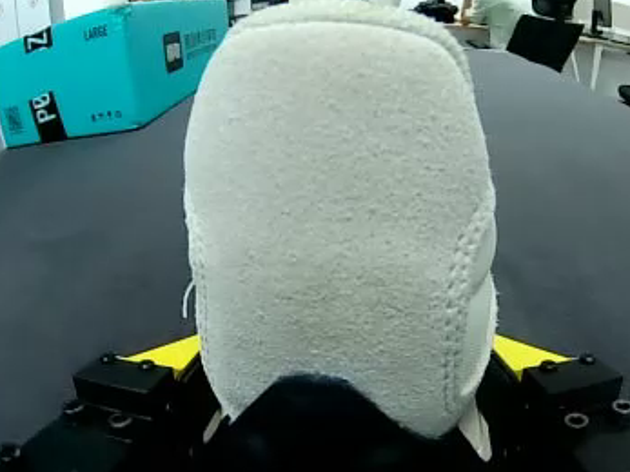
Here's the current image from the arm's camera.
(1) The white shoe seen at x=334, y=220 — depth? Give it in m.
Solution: 0.060
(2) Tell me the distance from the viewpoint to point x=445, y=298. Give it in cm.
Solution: 6.1
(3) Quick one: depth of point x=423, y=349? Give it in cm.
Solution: 6.2
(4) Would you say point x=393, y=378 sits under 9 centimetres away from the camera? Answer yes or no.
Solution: Yes
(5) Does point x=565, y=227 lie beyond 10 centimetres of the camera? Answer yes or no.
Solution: Yes
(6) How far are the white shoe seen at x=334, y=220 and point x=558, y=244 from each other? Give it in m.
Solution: 0.181
